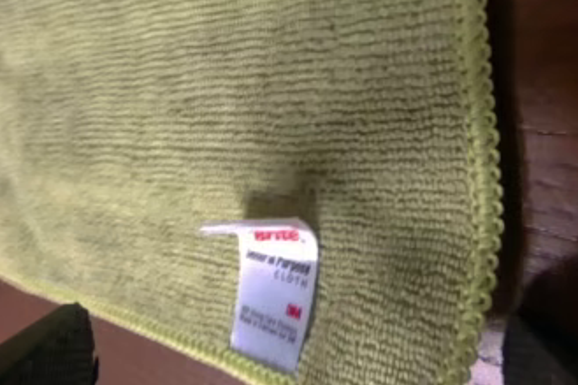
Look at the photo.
With columns numbered from the left edge, is the column shift that would bring the green cloth @ x=155, y=13 to the centre positive or negative? -> positive
Would pulling the green cloth @ x=155, y=13 to the right bring it closer to the centre of the photo? -> yes
